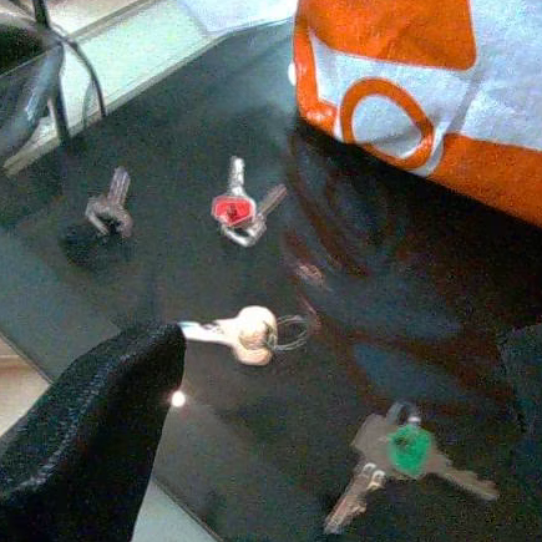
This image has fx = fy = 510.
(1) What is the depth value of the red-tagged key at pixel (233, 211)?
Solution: 27.1 cm
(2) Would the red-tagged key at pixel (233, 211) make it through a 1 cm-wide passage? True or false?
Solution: False
